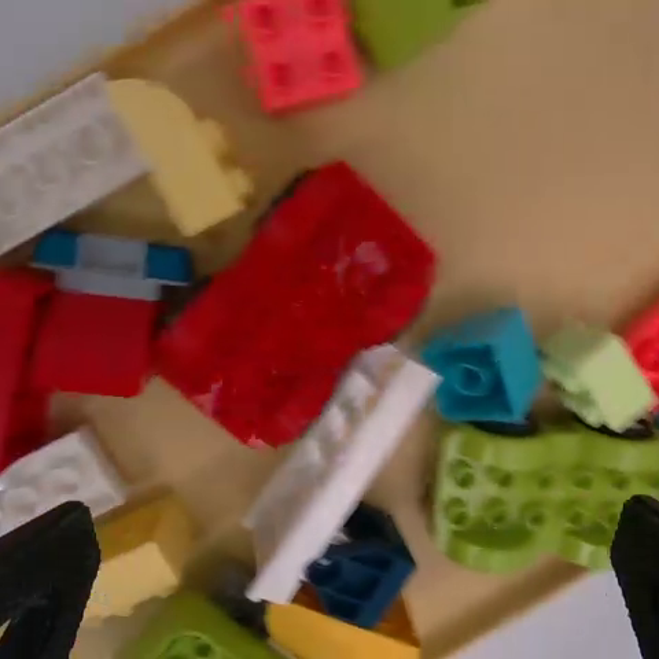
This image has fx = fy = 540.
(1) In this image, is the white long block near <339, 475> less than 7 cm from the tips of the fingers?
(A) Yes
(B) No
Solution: (B)
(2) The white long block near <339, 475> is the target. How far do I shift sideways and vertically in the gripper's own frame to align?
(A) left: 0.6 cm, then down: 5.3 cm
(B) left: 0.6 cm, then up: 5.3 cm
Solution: (A)
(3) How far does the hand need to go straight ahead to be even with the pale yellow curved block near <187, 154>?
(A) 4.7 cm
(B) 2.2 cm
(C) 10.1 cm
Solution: (C)
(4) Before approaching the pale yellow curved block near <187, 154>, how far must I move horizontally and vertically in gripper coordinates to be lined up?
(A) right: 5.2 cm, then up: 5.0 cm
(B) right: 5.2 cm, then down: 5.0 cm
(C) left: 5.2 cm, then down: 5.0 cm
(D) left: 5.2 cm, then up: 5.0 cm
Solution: (D)
